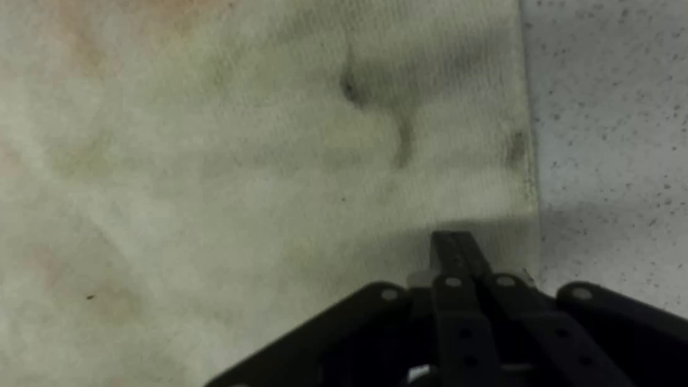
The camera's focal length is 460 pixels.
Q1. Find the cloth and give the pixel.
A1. (244, 134)

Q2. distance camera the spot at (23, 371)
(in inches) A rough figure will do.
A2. 8 inches

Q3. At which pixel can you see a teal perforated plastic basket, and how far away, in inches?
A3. not in the image

